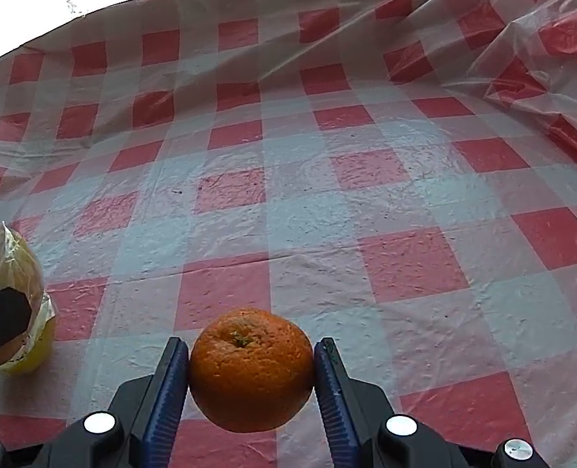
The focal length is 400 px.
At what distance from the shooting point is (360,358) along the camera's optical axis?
0.183m

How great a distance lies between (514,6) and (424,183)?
0.258 m

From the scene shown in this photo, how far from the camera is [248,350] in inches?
4.28

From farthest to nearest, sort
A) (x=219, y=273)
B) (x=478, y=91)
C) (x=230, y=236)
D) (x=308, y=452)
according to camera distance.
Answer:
1. (x=478, y=91)
2. (x=230, y=236)
3. (x=219, y=273)
4. (x=308, y=452)

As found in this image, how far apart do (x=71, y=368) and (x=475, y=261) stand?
24.8 cm

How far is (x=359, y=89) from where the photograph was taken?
460 millimetres

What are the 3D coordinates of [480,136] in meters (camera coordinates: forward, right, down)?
(0.334, 0.182, -0.092)

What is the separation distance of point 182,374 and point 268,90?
44.7cm

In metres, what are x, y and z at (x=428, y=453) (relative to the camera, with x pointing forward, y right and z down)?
(0.065, 0.028, 0.042)

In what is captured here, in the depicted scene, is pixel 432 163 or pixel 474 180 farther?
pixel 432 163

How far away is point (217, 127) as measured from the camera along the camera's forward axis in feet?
1.392

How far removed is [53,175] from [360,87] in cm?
39.2

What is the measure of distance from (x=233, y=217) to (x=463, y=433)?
20.8 cm

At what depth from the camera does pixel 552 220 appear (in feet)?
0.771

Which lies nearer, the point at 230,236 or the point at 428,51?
the point at 230,236

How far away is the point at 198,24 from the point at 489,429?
1.854ft

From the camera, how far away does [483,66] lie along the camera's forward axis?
0.389m

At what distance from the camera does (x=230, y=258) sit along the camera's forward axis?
25.1cm

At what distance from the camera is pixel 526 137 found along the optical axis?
0.325m

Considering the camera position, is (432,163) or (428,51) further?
(428,51)

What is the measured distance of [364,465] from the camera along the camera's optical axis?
68 mm

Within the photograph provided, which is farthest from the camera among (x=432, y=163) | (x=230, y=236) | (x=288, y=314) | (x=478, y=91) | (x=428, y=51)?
(x=428, y=51)

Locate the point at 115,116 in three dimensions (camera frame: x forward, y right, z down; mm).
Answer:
(472, -225, -158)
